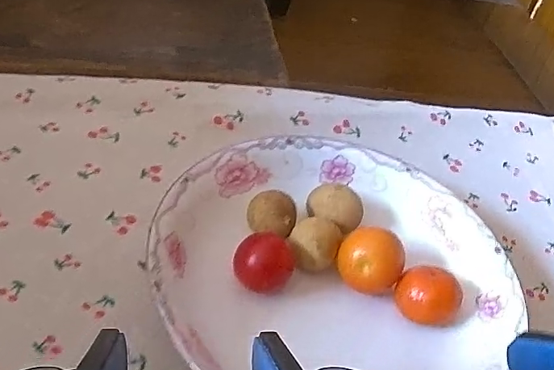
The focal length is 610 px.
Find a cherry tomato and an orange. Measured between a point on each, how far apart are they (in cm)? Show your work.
Cherry tomato: pixel (264, 259), depth ≈ 27.3 cm
Orange: pixel (372, 256), depth ≈ 27.5 cm
Offset across the image ≈ 5.1 cm
Depth offset = 27.5 - 27.3 = 0.2 cm
Distance = √(offset across the image² + depth offset²) = √(5.1² + 0.2²) = 5.1 cm
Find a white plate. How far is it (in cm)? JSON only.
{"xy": [210, 317], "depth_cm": 26.4}
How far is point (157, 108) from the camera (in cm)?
38.3
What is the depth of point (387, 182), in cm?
32.8
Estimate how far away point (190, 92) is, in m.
0.395
